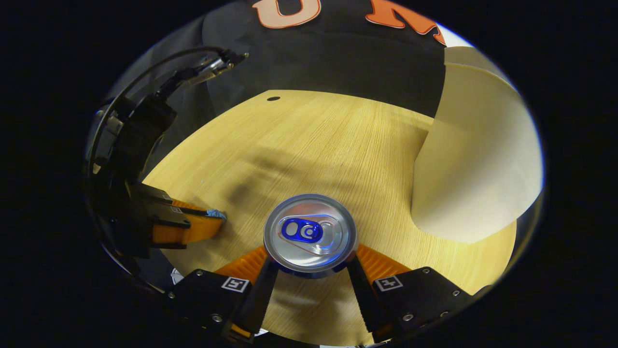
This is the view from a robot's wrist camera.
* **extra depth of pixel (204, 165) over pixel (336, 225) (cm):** 22.5
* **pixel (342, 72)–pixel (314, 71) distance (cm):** 11.6
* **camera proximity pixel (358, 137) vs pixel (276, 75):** pixel (358, 137)
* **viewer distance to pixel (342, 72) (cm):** 42.8
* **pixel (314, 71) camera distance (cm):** 46.9
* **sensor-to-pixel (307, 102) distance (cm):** 49.4
